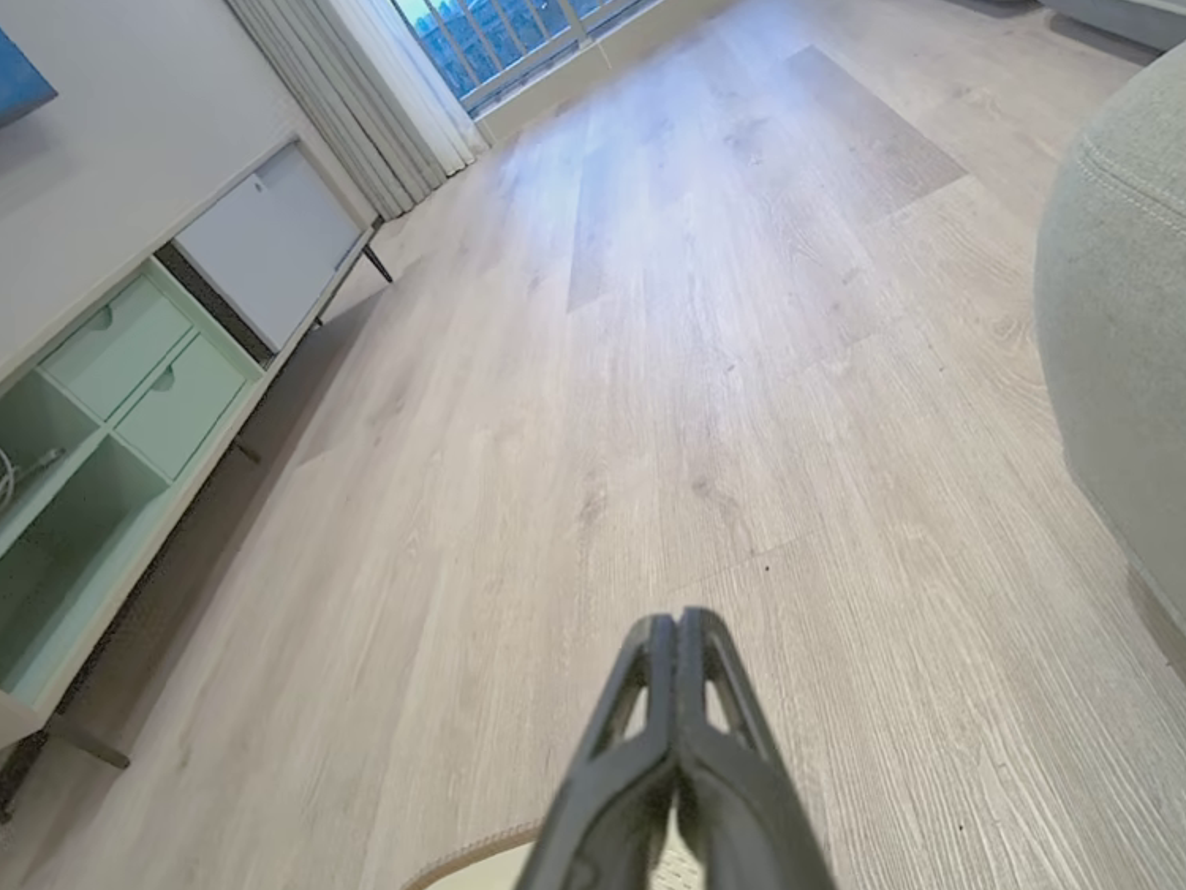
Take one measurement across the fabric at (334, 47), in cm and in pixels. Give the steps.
Actual size ~ 51.2 cm
Endpoints: (285, 82), (383, 13)
Apparent size = sqrt((383 - 285)**2 + (82 - 13)**2) = 120 px
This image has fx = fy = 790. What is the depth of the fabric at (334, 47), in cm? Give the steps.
Distance from the camera = focal length * actual size / apparent size = 790 * 51.2 / 120 = 337.1 cm
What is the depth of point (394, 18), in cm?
337.2
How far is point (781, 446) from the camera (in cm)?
95.8
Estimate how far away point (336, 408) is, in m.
2.00
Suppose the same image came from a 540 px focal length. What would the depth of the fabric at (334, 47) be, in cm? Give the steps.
Distance from the camera = focal length * actual size / apparent size = 540 * 51.2 / 120 = 230.4 cm
